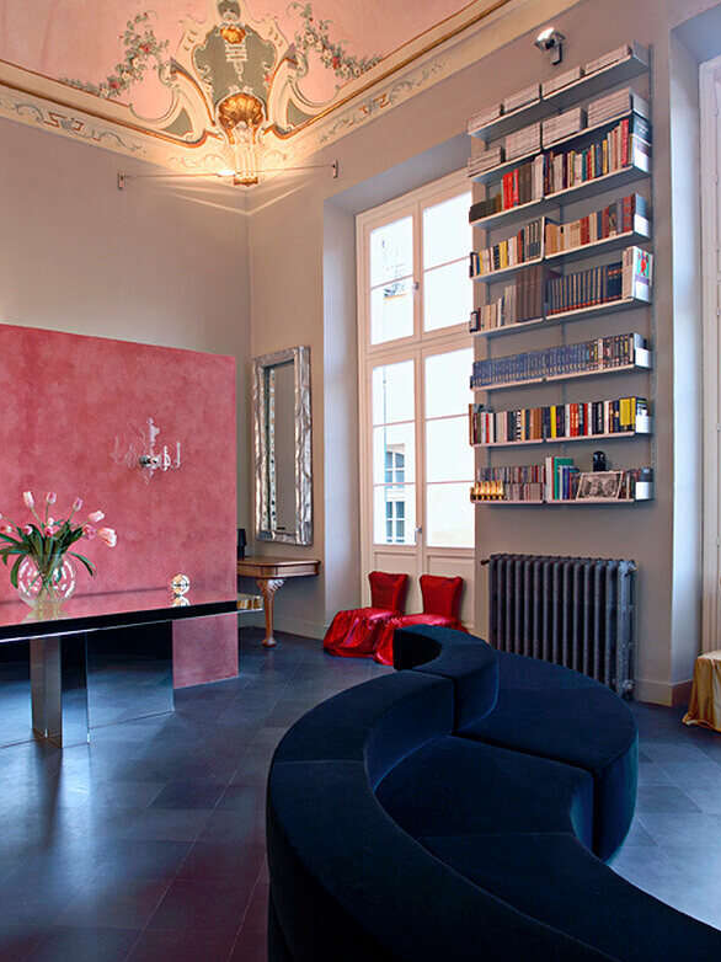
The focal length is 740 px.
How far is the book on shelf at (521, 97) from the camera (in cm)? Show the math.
Edge pixels: (500, 110), (541, 91)
Actual size ≈ 29.4 cm
Size in pixels = √((541 - 500)² + (110 - 91)²) = 45 px
Depth = focal length · actual size / size in pixels = 740 · 29.4 / 45 = 483.5 cm
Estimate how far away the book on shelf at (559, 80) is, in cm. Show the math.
Edge pixels: (540, 93), (582, 71)
Actual size ≈ 28.6 cm
Size in pixels = √((582 - 540)² + (93 - 71)²) = 47 px
Depth = focal length · actual size / size in pixels = 740 · 28.6 / 47 = 450.3 cm
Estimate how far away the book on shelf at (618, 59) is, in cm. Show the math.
Edge pixels: (581, 67), (647, 56)
Actual size ≈ 38.4 cm
Size in pixels = √((647 - 581)² + (67 - 56)²) = 67 px
Depth = focal length · actual size / size in pixels = 740 · 38.4 / 67 = 424.1 cm
